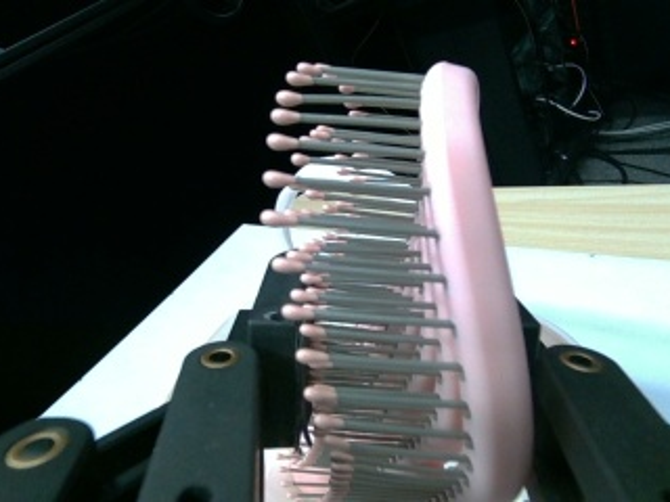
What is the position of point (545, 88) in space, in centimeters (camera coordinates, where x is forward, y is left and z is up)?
(127.2, -58.6, 45.3)

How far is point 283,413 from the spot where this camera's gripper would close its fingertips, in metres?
0.04

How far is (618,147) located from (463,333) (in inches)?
64.00

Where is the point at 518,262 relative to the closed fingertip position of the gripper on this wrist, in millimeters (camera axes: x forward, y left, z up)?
(189, -113, -1)

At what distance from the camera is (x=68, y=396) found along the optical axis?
43.1cm

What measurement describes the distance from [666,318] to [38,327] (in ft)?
3.28

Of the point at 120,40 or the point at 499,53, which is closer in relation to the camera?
the point at 120,40

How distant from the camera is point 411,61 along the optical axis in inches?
45.84

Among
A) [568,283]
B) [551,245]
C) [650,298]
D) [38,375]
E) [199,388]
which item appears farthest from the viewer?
[38,375]

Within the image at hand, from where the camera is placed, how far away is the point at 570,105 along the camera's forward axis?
4.241 feet

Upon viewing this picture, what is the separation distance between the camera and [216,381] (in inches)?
2.59

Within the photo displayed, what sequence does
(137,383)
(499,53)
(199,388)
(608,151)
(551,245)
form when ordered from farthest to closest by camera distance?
(608,151)
(499,53)
(137,383)
(551,245)
(199,388)

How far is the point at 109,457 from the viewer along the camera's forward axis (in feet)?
0.21

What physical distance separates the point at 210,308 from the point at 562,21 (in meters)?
1.43

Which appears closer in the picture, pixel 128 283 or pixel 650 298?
pixel 650 298

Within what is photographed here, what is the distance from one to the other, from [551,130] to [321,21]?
0.70 meters

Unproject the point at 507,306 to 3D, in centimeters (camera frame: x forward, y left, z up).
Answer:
(6.3, -2.4, -0.8)

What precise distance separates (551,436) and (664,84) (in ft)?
5.32

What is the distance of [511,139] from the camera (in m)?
1.21

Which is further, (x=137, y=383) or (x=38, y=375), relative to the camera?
(x=38, y=375)

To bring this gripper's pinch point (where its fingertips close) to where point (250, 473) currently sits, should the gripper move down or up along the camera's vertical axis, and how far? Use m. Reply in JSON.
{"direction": "down", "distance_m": 0.018}

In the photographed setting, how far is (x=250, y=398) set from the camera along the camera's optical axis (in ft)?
0.20

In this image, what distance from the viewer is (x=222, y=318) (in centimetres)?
41.0

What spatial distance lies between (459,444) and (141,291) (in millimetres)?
1033

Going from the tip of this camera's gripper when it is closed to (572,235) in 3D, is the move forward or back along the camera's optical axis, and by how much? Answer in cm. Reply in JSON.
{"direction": "forward", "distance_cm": 19.5}

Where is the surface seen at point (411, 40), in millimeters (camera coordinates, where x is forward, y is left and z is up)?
(1126, -189, 521)

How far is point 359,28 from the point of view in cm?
112.1
